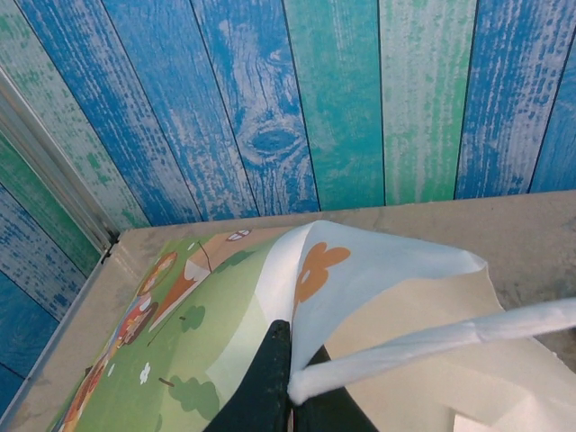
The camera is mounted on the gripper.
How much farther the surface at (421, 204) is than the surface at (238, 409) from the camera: 423 mm.
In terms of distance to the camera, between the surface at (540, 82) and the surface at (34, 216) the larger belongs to the surface at (34, 216).
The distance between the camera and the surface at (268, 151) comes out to 476 mm.
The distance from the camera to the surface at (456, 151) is 446 mm.
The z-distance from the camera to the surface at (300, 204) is 528 mm.
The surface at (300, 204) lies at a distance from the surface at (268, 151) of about 98 mm.
